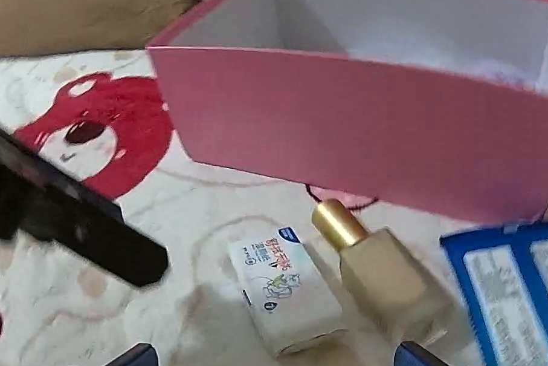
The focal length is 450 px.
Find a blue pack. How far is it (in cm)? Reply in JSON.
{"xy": [535, 308], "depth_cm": 19.6}
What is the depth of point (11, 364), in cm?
22.7
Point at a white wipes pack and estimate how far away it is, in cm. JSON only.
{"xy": [287, 296], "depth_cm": 22.0}
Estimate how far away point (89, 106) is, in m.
0.437
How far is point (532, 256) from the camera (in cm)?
21.9
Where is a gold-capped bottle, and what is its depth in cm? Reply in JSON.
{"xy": [390, 278], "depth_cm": 21.5}
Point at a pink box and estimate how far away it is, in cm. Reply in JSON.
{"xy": [371, 133], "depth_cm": 24.7}
